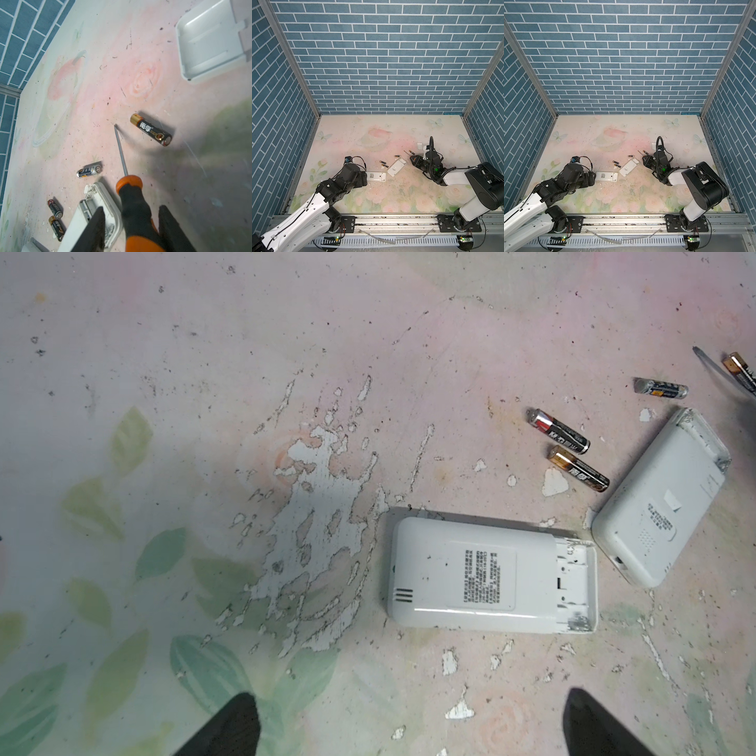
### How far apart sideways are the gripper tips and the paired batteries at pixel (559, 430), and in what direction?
0.103 m right

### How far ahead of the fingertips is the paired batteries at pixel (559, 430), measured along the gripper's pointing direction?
0.163 m

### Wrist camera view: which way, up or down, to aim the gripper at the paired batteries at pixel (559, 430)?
up

